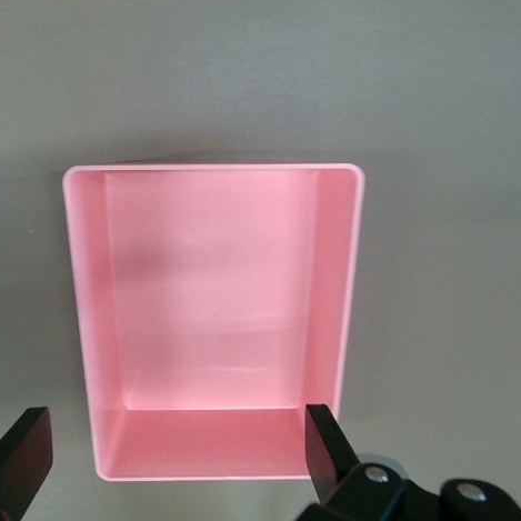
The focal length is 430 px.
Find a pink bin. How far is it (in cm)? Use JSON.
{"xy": [338, 289], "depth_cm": 39.3}
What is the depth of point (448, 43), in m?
0.40
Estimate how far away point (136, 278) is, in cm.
47.8
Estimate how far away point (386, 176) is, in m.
0.44
